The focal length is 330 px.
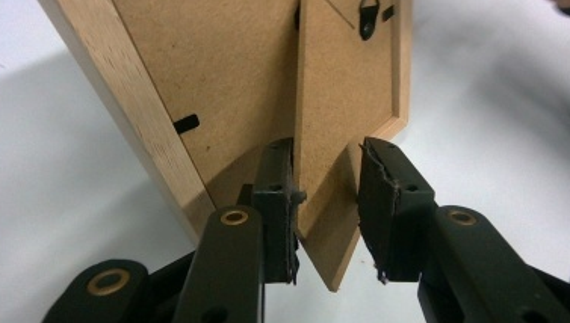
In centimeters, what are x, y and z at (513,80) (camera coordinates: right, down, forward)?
(16.9, -6.0, 23.3)

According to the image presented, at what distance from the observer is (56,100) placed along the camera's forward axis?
0.15 meters

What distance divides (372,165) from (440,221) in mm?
26

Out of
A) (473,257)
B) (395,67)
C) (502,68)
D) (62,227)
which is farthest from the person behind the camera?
(502,68)

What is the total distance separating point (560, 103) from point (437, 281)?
25.3 cm

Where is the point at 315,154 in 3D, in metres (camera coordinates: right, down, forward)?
(0.009, -0.002, 0.096)

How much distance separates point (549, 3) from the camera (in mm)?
286

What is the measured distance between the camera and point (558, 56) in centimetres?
26.0

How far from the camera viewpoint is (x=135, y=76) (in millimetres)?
86

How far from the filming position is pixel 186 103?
0.10 m

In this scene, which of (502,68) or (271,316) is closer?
(271,316)

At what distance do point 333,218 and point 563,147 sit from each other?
0.22m

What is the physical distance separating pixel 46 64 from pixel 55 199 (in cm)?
6.5

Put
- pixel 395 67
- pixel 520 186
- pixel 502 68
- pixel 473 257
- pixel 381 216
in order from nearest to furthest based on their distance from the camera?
pixel 473 257 → pixel 381 216 → pixel 395 67 → pixel 520 186 → pixel 502 68

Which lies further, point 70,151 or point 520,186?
point 520,186

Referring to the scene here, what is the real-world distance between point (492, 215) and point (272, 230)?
0.542 ft

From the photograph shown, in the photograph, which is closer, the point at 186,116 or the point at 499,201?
the point at 186,116

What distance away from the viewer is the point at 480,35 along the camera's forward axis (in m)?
0.24

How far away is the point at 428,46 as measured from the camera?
223 mm

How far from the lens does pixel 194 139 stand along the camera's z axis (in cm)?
10.9

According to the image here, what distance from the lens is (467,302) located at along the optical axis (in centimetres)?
5.3

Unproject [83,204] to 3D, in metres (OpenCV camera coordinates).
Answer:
(-0.081, 0.017, 0.136)

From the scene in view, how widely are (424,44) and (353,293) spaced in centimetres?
17.3
